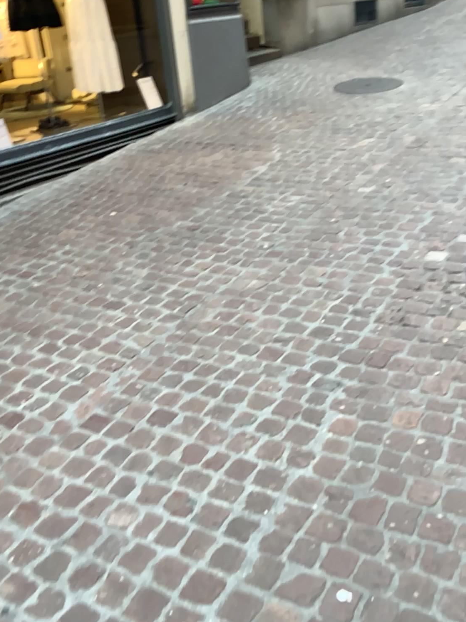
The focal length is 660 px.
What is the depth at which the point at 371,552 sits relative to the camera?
1730 millimetres

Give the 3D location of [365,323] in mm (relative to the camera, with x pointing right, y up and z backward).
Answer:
(563, -51, -2790)

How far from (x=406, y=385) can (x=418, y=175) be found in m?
2.35

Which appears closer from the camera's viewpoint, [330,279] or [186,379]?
[186,379]

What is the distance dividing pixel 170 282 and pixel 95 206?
1503 millimetres

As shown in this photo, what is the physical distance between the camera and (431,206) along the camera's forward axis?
382cm

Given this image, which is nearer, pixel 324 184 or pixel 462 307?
pixel 462 307

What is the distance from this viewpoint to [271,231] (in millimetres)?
3844

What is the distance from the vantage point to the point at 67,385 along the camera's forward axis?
2.67 m

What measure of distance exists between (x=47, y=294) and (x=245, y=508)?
1.94m

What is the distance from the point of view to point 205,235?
3.94m

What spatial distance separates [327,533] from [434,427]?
56 cm

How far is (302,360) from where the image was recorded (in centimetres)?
260

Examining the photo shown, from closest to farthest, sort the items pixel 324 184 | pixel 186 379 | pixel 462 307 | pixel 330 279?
pixel 186 379
pixel 462 307
pixel 330 279
pixel 324 184

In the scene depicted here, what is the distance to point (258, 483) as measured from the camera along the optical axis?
203cm

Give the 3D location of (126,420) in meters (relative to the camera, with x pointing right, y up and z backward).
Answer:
(-0.39, -0.40, -2.41)

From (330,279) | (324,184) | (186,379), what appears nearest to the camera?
(186,379)

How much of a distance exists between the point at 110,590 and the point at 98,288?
6.38 ft

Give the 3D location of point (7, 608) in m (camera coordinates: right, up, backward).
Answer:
(-0.59, -0.78, -1.74)

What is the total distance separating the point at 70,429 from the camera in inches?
94.7

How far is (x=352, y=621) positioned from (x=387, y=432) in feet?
2.34

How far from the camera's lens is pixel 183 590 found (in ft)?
5.62
